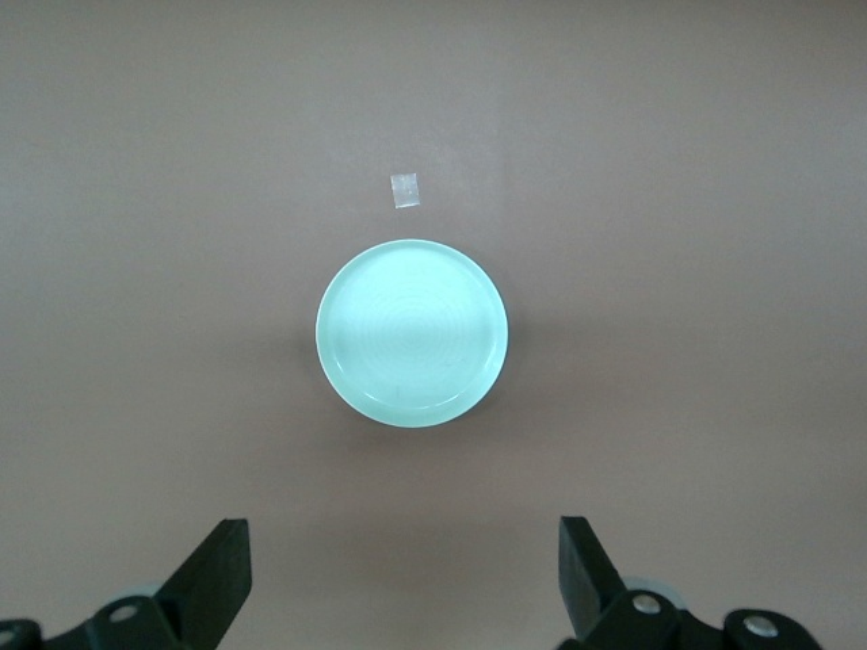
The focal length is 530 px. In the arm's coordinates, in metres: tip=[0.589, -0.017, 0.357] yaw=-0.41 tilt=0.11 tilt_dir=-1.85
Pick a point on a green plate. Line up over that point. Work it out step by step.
Green plate: pixel (412, 333)
Going straight down, the gripper lands at: (421, 321)
Offset right in the image ≈ -0.009 m
Offset up in the image ≈ -0.012 m
Image right, in the arm's axes = (cos(yaw), sin(yaw)) = (cos(-0.41), sin(-0.41)) = (0.917, -0.399)
Image up, in the arm's axes = (-sin(yaw), cos(yaw)) = (0.399, 0.917)
Move = offset right × image right + offset up × image up = -0.009 × (0.917, -0.399) + (-0.012) × (0.399, 0.917) = (-0.013, -0.007) m
New position = tip + move = (0.589, -0.017) + (-0.013, -0.007) = (0.576, -0.024) m
Length of the move = √((-0.013)² + (-0.007)²) = 0.015 m
Lined up already (within 0.02 m)? 0.015 < 0.02, so yes
